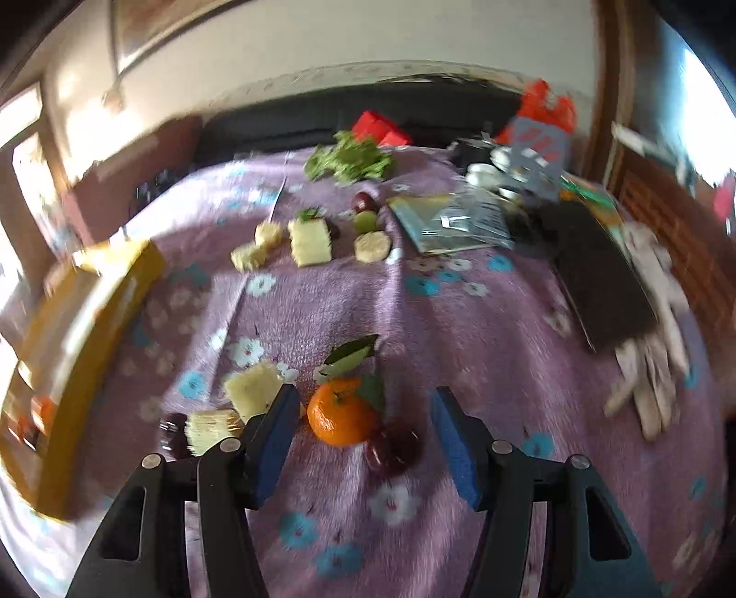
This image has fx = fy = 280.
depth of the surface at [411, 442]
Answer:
0.119 m
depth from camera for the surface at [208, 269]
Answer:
0.249 m
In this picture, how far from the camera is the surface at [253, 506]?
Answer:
0.060 m
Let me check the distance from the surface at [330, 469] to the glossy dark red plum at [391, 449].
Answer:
0.038 m
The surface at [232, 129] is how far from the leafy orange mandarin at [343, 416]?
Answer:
1.564 m
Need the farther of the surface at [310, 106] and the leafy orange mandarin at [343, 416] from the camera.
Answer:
The surface at [310, 106]
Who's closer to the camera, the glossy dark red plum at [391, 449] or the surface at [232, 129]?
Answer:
The glossy dark red plum at [391, 449]
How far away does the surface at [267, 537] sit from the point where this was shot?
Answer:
0.105 m
